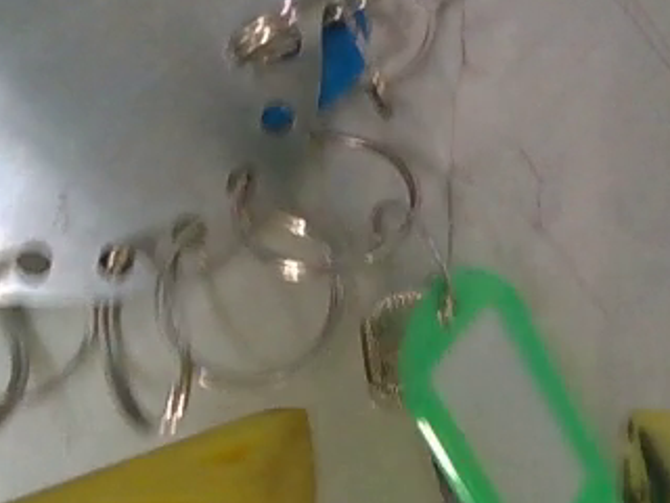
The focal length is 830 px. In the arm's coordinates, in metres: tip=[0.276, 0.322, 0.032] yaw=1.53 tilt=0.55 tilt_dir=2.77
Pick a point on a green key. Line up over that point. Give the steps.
Green key: at (507, 445)
Where the gripper would land: (444, 416)
Offset right in the image: about 0.009 m
Offset up in the image: about -0.006 m
Image right, in the arm's axes = (cos(yaw), sin(yaw)) = (cos(1.53), sin(1.53)) = (0.041, 0.999)
Image up, in the arm's axes = (-sin(yaw), cos(yaw)) = (-0.999, 0.041)
Move = offset right * image right + offset up * image up = 0.009 * (0.041, 0.999) + (-0.006) * (-0.999, 0.041) = (0.006, 0.009) m
Goal = tip + move = (0.276, 0.322) + (0.006, 0.009) = (0.282, 0.331) m
Distance to move = sqrt(0.006^2 + 0.009^2) = 0.011 m
Lined up before moving (within 0.02 m)? 0.011 < 0.02, so yes
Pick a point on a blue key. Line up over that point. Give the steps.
Blue key: at (340, 57)
Where the gripper would land: (444, 416)
Offset right in the image: about -0.013 m
Offset up in the image: about 0.048 m
Image right, in the arm's axes = (cos(yaw), sin(yaw)) = (cos(1.53), sin(1.53)) = (0.041, 0.999)
Image up, in the arm's axes = (-sin(yaw), cos(yaw)) = (-0.999, 0.041)
Move = offset right * image right + offset up * image up = -0.013 * (0.041, 0.999) + 0.048 * (-0.999, 0.041) = (-0.048, -0.011) m
Goal = tip + move = (0.276, 0.322) + (-0.048, -0.011) = (0.228, 0.311) m
Distance to move = sqrt((-0.048)^2 + (-0.011)^2) = 0.049 m
Lined up before moving (within 0.02 m)? 0.049 >= 0.02, so no
